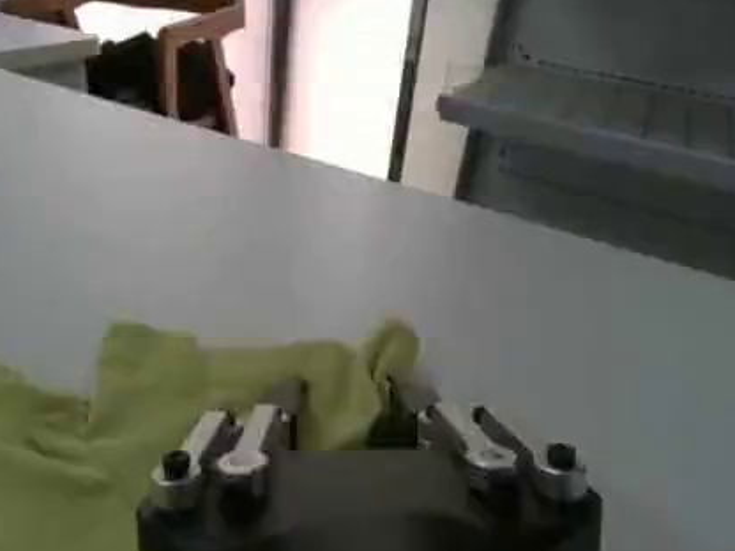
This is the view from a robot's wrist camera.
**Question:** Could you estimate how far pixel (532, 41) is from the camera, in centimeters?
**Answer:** 91.5

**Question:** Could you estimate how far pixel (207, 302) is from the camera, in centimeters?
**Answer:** 21.7

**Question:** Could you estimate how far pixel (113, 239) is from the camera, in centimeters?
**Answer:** 24.3

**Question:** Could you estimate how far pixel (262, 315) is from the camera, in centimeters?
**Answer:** 21.5

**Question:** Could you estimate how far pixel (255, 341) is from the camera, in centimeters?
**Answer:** 20.4

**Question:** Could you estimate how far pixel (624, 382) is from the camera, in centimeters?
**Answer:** 21.0

